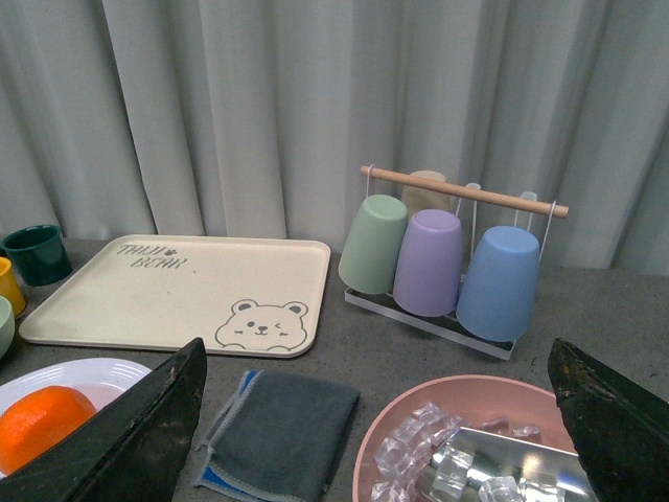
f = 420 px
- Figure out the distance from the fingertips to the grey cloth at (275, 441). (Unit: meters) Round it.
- About 0.32 meters
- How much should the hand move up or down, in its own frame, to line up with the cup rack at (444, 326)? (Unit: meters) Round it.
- 0.27 meters down
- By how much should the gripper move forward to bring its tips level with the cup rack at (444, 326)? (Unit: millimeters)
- About 329 millimeters
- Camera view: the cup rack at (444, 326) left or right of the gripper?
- Right
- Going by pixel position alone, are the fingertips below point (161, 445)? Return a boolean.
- False
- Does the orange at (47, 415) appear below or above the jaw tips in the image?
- Below
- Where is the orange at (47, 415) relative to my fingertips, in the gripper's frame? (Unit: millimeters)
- 250 millimeters left, 220 millimeters down, 156 millimeters forward
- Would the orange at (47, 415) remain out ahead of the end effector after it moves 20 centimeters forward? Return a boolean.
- False
